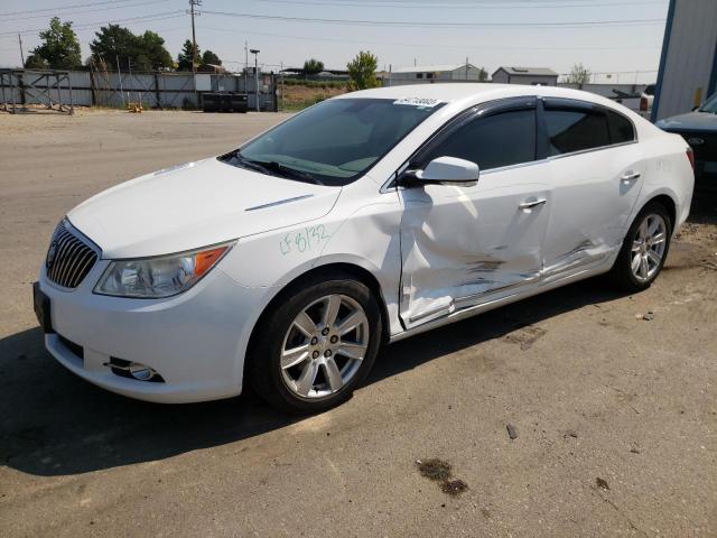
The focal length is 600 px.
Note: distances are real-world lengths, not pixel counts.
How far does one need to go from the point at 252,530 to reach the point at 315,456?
0.54m

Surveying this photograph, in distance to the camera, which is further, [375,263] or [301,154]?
[301,154]

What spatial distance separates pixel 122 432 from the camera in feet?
9.75

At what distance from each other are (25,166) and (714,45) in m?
13.6

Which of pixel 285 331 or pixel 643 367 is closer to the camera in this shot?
pixel 285 331

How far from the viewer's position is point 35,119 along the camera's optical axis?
26.6 meters

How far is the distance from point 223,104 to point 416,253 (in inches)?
1579

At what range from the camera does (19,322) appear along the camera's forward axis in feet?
13.7

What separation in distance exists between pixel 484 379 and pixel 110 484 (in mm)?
2088

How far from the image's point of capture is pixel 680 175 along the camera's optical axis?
4.99 m

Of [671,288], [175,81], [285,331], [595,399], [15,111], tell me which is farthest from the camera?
[175,81]

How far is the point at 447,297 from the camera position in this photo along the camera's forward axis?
356cm

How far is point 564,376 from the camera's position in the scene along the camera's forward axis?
3.66 metres

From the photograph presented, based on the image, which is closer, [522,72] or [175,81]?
[175,81]

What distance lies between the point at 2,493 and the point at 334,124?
110 inches

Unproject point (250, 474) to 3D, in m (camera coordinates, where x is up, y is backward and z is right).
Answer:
(-0.92, -2.70, -0.48)

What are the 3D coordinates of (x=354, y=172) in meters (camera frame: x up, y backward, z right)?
(0.54, -3.33, -0.02)

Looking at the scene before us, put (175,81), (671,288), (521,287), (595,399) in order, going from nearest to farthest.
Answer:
(595,399), (521,287), (671,288), (175,81)

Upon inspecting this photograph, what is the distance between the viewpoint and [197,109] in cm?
4500

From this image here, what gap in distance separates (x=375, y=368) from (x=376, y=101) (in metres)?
1.78

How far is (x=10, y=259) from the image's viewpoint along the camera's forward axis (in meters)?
5.51

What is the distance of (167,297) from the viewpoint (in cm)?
265

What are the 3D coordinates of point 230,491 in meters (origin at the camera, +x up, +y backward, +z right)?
(-0.95, -2.58, -0.55)
